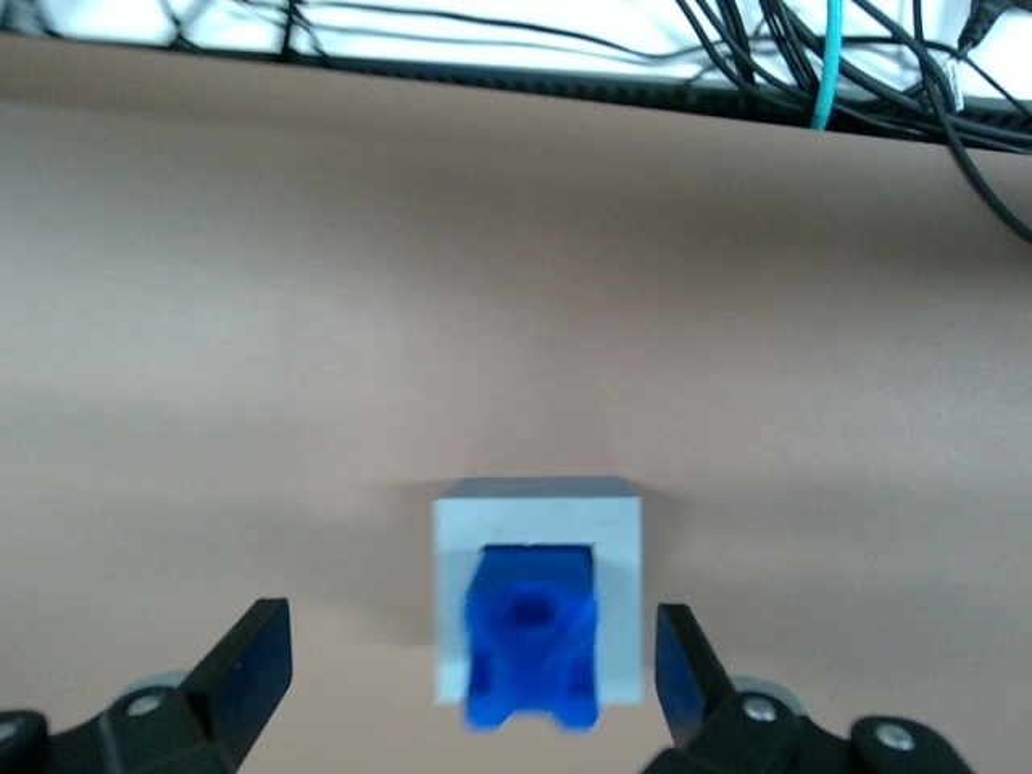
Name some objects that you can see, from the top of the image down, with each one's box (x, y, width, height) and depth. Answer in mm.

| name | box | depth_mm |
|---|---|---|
| teal cable | [811, 0, 32, 131] | 349 |
| black cable | [913, 0, 119, 243] | 350 |
| light blue square box | [434, 477, 209, 228] | 279 |
| blue plastic block | [464, 545, 134, 185] | 218 |

